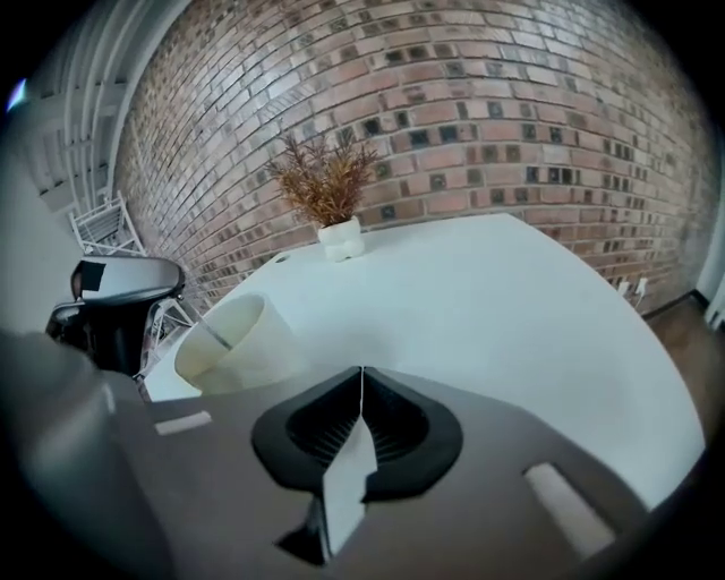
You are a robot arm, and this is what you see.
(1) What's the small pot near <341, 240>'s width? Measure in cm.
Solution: 8.3
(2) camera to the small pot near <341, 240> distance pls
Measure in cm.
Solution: 34.8
